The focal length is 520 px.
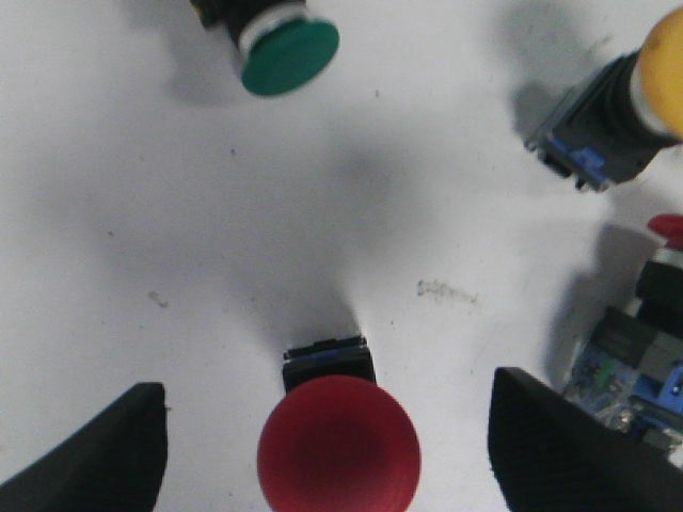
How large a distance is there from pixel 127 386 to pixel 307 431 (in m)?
0.12

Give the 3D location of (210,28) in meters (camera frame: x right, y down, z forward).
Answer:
(-0.052, -0.083, 0.212)

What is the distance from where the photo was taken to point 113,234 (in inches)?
8.42

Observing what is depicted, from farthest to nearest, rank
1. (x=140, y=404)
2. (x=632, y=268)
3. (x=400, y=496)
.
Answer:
(x=632, y=268)
(x=400, y=496)
(x=140, y=404)

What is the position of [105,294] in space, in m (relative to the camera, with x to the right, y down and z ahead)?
(-0.096, 0.024, 0.214)

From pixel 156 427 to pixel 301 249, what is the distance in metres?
0.12

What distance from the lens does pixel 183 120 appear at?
215mm

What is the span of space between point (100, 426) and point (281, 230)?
12.8 centimetres

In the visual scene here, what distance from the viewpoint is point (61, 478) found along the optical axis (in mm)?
78

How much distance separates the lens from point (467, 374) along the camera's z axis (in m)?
0.21

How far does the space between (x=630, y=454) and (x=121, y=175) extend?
0.20 m

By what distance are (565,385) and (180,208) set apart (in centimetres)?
16.7

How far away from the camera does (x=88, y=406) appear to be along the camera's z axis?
214 mm

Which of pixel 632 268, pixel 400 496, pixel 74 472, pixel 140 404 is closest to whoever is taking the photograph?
pixel 74 472

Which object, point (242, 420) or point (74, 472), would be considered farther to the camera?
point (242, 420)

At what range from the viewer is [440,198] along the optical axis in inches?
8.47

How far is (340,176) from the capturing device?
0.706 ft

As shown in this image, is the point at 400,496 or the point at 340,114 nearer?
the point at 400,496

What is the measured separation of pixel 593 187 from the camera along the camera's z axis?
19.5 centimetres

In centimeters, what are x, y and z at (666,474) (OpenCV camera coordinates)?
(5.2, 3.9, 8.6)

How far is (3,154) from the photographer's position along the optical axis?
0.702 ft

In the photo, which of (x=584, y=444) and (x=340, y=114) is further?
(x=340, y=114)

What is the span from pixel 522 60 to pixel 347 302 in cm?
12.2
